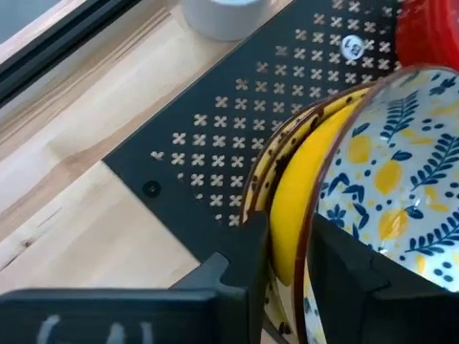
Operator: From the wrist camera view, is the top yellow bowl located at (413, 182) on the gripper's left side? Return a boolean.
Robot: False
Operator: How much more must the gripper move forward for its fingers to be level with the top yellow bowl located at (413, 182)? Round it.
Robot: Something like 2 inches.
